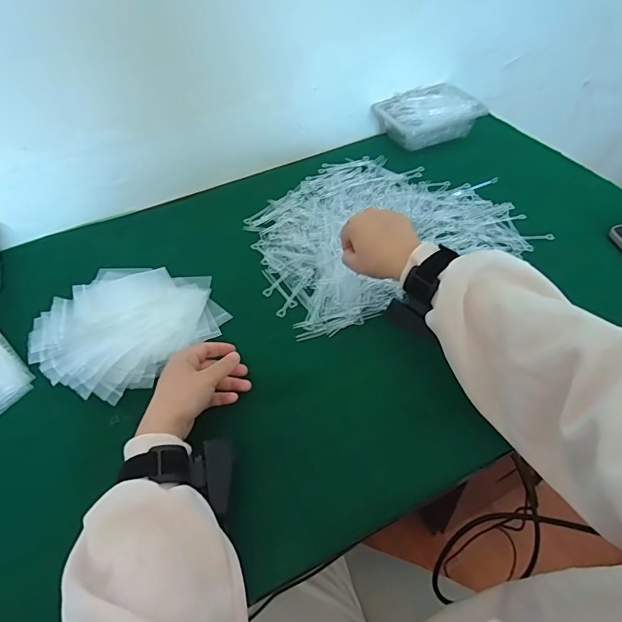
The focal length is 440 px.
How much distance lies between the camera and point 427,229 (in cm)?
64.9

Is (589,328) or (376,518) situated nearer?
(589,328)

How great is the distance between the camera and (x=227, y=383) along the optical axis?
49.4cm

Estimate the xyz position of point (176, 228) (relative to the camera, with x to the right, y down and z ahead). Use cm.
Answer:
(-21.4, -13.1, 71.3)

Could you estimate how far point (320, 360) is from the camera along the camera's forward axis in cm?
53.5

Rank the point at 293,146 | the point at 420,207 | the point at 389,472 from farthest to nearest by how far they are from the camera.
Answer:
the point at 293,146
the point at 420,207
the point at 389,472

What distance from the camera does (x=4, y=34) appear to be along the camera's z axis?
672mm

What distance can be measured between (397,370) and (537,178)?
424 millimetres

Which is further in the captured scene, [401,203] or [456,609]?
[401,203]

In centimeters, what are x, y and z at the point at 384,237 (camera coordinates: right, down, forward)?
(7.9, -7.9, 47.4)

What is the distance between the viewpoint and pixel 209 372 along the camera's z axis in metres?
0.48

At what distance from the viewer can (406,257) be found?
1.495 ft

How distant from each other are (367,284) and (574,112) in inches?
38.26

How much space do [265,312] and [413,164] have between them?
402mm

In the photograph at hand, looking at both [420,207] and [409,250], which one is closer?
[409,250]

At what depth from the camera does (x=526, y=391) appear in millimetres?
385

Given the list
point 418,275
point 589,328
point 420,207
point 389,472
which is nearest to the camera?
point 589,328

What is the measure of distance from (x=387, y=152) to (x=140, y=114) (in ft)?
1.41

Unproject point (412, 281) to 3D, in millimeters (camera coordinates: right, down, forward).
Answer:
(105, -31, 455)

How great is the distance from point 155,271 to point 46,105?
13.24 inches

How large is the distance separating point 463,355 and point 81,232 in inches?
24.46

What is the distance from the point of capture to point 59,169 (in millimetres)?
721

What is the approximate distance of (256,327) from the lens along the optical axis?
0.57 metres
